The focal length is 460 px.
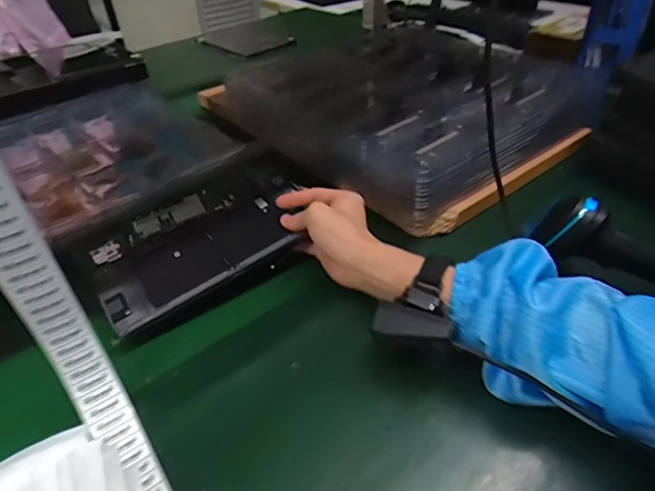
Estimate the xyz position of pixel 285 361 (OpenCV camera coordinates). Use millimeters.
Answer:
(-38, 106, 422)

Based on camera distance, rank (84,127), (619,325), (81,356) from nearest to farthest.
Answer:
(619,325)
(81,356)
(84,127)

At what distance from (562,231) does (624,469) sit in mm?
226

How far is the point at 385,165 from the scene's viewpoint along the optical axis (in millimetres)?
536

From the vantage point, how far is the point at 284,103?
67.7cm

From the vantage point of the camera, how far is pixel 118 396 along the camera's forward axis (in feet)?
1.261

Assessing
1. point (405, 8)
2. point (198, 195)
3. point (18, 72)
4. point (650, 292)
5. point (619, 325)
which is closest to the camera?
point (619, 325)

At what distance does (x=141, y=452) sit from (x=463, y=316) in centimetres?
28.4

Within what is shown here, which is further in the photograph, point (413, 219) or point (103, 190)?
point (103, 190)

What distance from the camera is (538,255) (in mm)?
391

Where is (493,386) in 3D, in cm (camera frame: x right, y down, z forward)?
(13.9, 11.9, 38.7)

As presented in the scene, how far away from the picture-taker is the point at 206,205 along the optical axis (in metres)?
0.565

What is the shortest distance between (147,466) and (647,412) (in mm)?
367

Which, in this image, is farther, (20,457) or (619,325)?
(619,325)

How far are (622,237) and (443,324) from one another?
0.743 ft

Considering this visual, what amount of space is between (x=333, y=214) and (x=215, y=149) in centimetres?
29.0

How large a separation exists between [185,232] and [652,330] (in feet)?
1.489

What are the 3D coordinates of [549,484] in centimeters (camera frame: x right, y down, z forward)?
(16.4, 17.6, 33.9)

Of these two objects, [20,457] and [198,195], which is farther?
[198,195]

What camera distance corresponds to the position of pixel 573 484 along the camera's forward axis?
34.4 centimetres

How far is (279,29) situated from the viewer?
4.083 ft

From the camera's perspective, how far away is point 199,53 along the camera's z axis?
3.923ft

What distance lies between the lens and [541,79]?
68.0 cm
